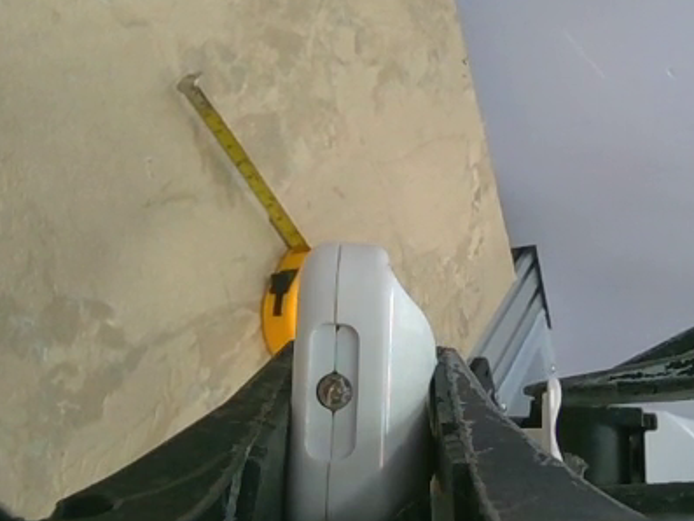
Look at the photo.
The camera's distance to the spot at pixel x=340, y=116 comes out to 48 centimetres.
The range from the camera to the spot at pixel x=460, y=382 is 12 centimetres.
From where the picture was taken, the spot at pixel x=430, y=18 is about 62 centimetres away.
